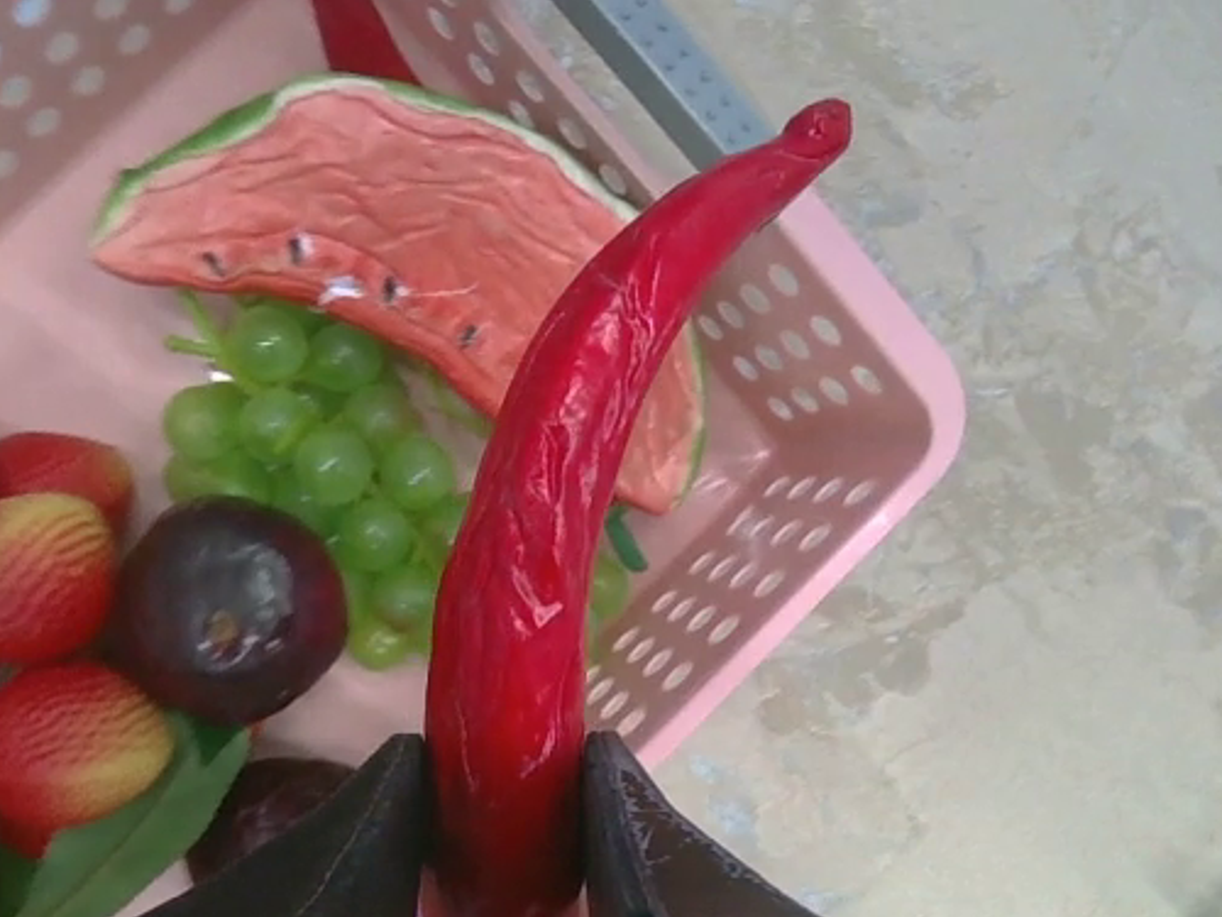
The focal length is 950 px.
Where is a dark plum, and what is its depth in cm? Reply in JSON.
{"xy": [233, 622], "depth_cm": 20.0}
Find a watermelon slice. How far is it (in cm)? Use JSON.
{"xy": [394, 206], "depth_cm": 20.7}
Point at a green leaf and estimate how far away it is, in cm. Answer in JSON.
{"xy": [96, 866], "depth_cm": 20.5}
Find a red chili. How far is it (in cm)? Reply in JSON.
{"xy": [504, 688], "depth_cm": 12.3}
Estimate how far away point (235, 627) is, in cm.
20.1
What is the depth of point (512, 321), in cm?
22.1
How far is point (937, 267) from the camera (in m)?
0.29
